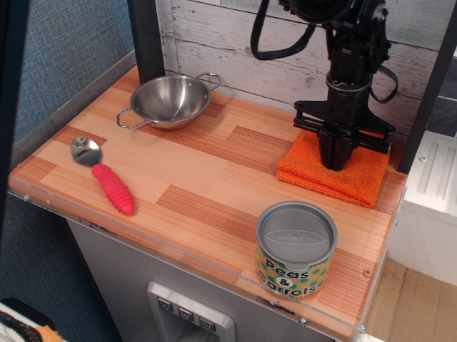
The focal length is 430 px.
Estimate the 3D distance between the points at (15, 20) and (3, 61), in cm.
1.4
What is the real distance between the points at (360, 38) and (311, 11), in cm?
10.9
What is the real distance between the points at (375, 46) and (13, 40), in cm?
29.9
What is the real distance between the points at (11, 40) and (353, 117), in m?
0.334
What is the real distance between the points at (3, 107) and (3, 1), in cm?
3.7
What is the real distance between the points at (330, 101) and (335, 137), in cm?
4.8
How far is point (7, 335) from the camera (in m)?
0.268
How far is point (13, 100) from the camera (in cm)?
15.6
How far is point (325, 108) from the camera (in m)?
0.447
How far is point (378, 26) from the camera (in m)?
0.351
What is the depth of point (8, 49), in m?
0.146
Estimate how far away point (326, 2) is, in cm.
28.8
